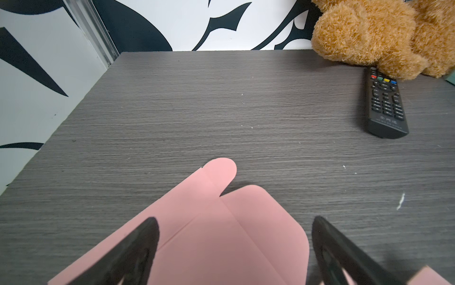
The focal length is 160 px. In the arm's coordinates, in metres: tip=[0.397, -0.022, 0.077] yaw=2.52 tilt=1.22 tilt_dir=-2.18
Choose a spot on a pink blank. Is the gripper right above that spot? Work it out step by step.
Pink blank: pixel (221, 246)
Spot straight below the gripper: (233, 249)
Offset right in the picture ~ -0.010 m
Offset up in the picture ~ 0.002 m
Picture right, in the arm's axes = (cos(yaw), sin(yaw)) = (cos(2.52), sin(2.52)) = (-0.813, 0.582)
Picture up, in the arm's axes = (-sin(yaw), cos(yaw)) = (-0.582, -0.813)
Move = offset right * picture right + offset up * picture up = -0.010 * (-0.813, 0.582) + 0.002 * (-0.582, -0.813) = (0.007, -0.007) m
Goal = tip + move = (0.397, -0.022) + (0.007, -0.007) = (0.404, -0.029) m
Length of the move = sqrt(0.007**2 + (-0.007)**2) = 0.010 m
Lined up (within 0.02 m)? 0.010 < 0.02, so yes
